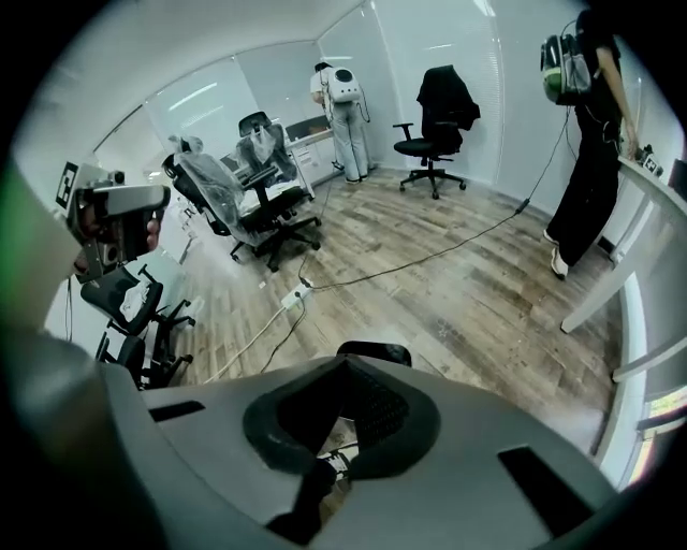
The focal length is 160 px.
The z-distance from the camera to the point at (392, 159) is 2017 mm.
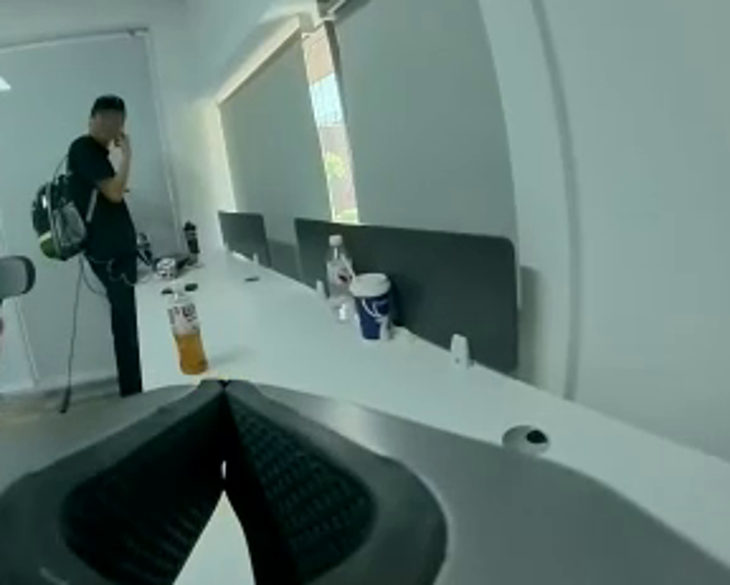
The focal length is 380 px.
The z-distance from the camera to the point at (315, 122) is 1373 mm.
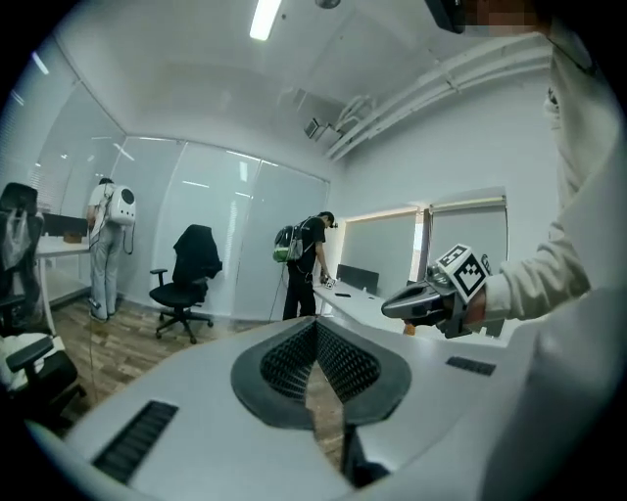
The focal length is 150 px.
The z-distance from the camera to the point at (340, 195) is 2496 mm.
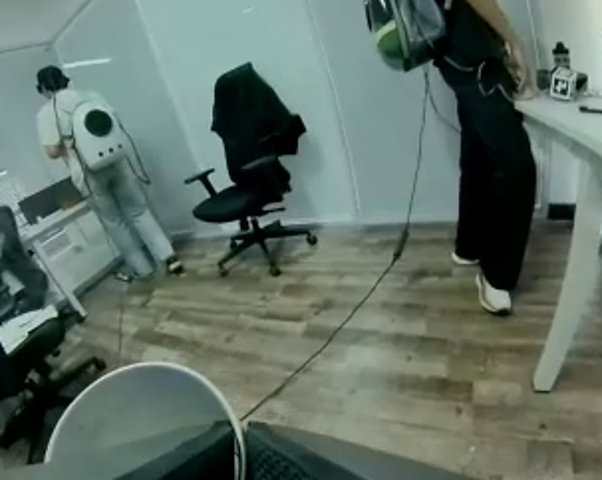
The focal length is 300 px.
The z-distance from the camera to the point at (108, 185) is 1856 mm.
